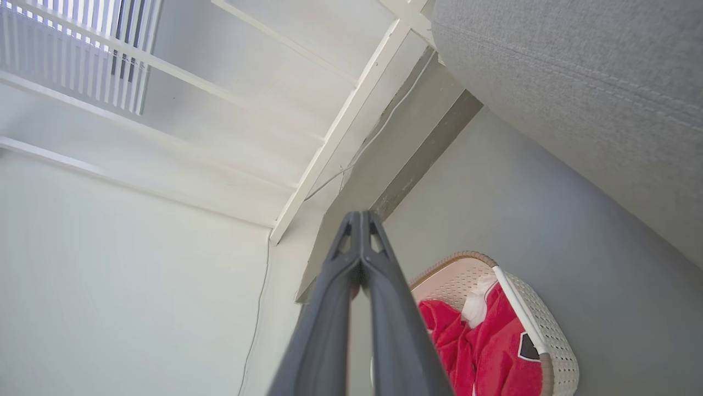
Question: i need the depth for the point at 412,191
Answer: About 776 millimetres

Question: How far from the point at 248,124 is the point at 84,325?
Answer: About 782 millimetres

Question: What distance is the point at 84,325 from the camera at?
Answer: About 735 millimetres

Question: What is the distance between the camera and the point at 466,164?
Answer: About 642 millimetres

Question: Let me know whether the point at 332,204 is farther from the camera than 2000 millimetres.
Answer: No

